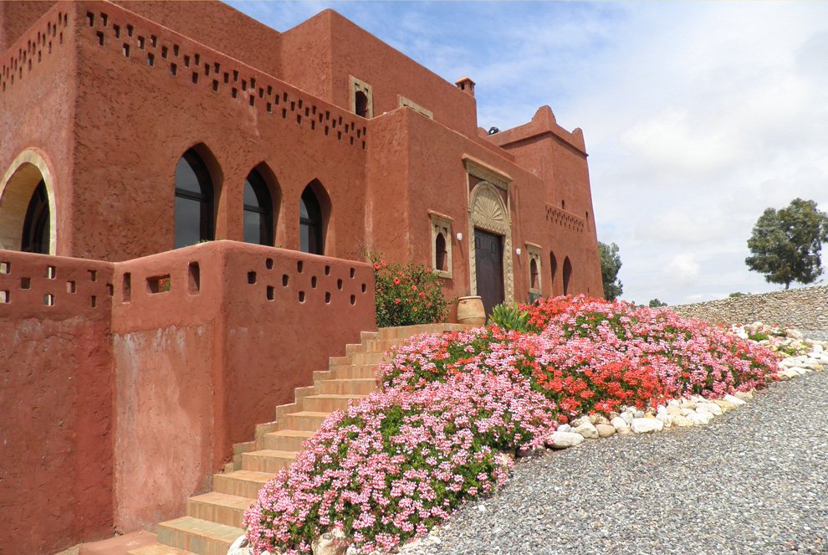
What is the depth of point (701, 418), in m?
6.508
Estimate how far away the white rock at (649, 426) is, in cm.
621.9
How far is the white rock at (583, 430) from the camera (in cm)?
603.9
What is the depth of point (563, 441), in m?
5.820
